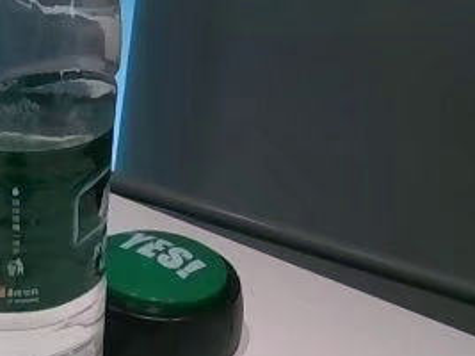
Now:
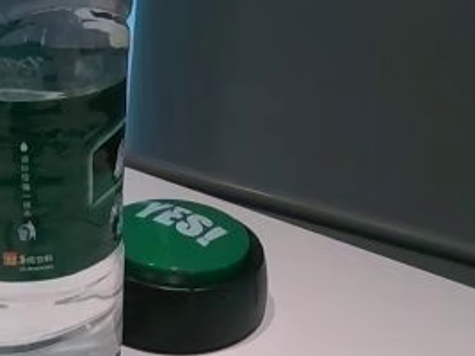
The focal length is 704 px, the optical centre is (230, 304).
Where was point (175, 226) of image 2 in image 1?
[156, 258]
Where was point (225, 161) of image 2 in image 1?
[211, 184]
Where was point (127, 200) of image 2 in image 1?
[111, 231]
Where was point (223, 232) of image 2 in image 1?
[202, 265]
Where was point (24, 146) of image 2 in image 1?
[16, 191]
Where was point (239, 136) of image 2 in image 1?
[226, 161]
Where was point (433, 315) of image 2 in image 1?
[401, 348]
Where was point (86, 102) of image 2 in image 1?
[75, 152]
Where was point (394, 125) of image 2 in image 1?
[376, 156]
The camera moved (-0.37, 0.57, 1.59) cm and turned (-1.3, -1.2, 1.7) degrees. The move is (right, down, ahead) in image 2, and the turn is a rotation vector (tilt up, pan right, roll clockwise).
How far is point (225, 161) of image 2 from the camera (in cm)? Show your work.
In image 1: (211, 184)
Lens distortion: small
Without the rotation = (211, 184) rotated by (1.3, 1.2, -1.7) degrees = (222, 168)
Parallax in y = 168 − 161 = 7 px, too small to triangulate
Depth ≈ 87.5 cm
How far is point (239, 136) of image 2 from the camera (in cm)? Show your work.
In image 1: (226, 161)
Lens distortion: small
Without the rotation = (226, 161) rotated by (1.3, 1.2, -1.7) degrees = (236, 144)
Parallax in y = 144 − 136 = 8 px, too small to triangulate
Depth ≈ 84.9 cm
